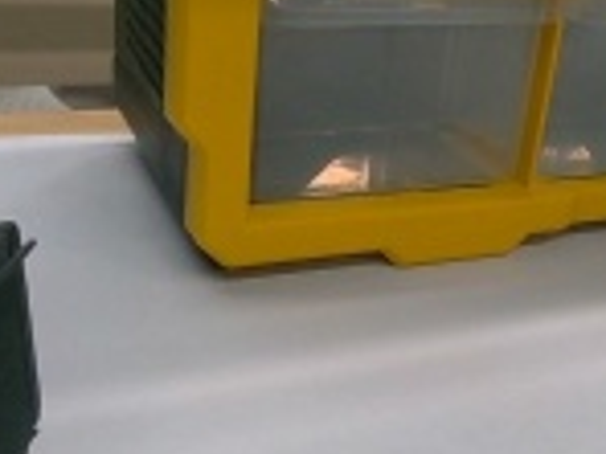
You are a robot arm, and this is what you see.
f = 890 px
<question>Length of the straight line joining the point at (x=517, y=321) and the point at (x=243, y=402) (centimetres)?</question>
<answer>About 10.5 centimetres.</answer>
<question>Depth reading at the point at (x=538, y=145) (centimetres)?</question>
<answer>About 34.2 centimetres.</answer>
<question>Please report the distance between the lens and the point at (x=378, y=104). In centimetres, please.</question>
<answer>About 31.4 centimetres.</answer>
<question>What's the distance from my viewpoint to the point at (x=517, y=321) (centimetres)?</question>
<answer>About 30.3 centimetres.</answer>
